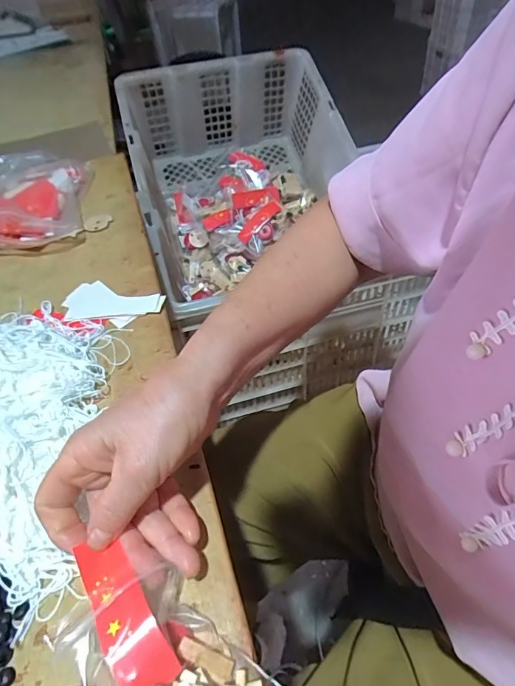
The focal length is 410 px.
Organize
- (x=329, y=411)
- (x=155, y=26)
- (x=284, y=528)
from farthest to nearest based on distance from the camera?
(x=155, y=26)
(x=329, y=411)
(x=284, y=528)

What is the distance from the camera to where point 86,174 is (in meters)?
0.611

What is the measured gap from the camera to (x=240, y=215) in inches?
28.65

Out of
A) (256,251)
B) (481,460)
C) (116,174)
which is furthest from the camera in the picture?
(256,251)

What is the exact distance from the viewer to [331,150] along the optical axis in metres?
0.752

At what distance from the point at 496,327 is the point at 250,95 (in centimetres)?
69.6

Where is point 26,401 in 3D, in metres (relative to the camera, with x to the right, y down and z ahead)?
(-0.194, 0.049, 0.347)

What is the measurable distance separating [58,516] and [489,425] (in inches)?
10.14

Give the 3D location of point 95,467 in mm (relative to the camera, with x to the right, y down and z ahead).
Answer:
(-93, 71, 237)

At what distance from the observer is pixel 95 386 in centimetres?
36.3

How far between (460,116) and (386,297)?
43.1 centimetres

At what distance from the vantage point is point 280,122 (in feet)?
2.747

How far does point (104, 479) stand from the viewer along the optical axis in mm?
249

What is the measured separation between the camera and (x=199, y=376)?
25.5 centimetres

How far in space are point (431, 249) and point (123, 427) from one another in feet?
0.803

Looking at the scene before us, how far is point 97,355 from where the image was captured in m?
0.398

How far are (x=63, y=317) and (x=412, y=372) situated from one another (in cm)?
34.6

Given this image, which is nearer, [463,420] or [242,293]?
[463,420]

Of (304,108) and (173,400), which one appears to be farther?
(304,108)

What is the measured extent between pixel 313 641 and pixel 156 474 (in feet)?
2.797

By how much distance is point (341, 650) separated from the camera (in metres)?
0.391

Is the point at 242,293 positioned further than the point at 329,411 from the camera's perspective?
No

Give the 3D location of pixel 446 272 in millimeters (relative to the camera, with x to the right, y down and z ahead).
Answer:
(132, -49, 290)
